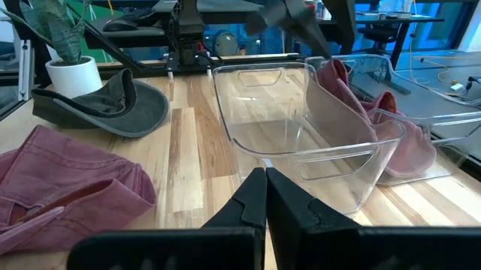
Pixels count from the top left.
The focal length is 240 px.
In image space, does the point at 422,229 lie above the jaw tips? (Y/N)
N
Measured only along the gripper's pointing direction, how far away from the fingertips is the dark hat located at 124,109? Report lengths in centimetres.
Around 35.8 cm
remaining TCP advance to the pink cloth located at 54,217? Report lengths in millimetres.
Around 83 mm
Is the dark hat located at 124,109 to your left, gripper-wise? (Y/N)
Y
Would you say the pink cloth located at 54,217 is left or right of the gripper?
Left
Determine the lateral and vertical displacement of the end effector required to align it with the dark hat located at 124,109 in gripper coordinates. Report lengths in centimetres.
24.1 cm left, then 6.1 cm down
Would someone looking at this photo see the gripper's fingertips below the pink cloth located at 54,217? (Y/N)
N
